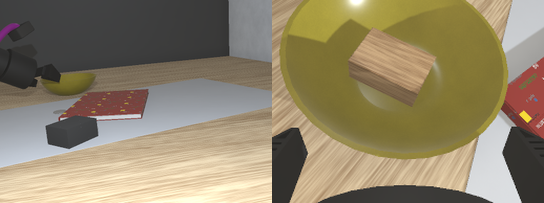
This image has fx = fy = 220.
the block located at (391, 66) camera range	145 millimetres.
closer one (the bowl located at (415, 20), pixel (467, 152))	Pixel (467, 152).
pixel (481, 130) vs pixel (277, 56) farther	Pixel (277, 56).
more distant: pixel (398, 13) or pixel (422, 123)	Pixel (398, 13).
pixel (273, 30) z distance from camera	170 millimetres.
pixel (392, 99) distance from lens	158 millimetres.
